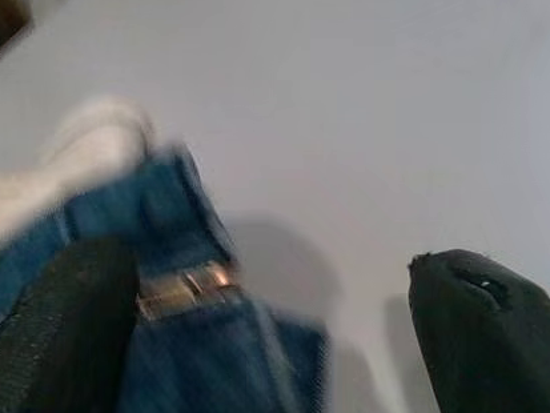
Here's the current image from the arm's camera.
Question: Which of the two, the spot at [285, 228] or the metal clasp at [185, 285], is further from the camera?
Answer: spot at [285, 228]

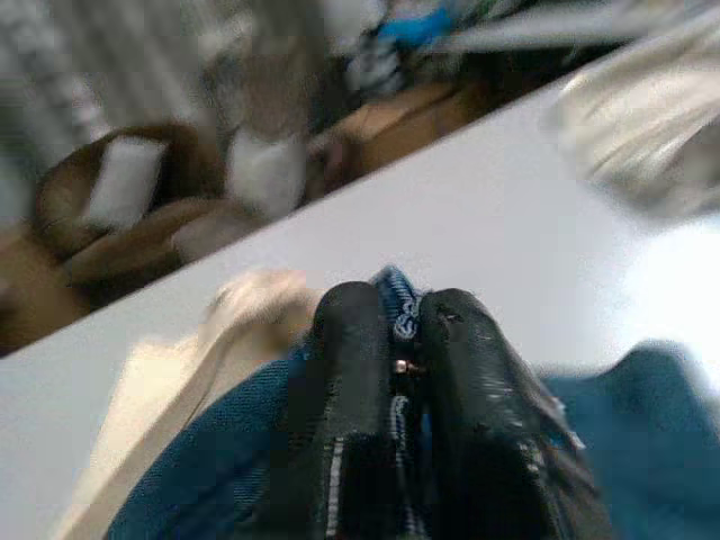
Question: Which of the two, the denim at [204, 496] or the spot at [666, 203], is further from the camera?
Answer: spot at [666, 203]

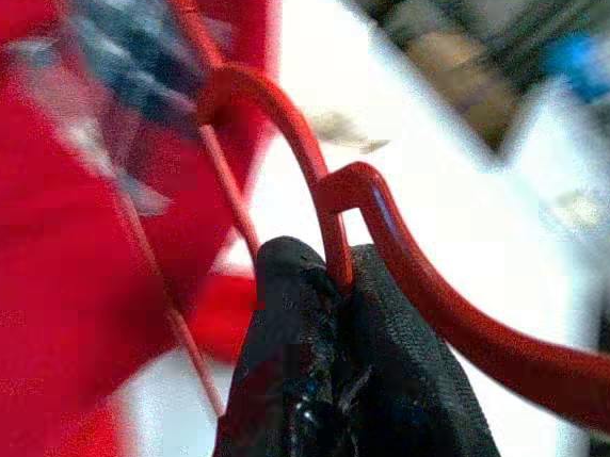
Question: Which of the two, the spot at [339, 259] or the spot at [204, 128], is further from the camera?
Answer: spot at [204, 128]

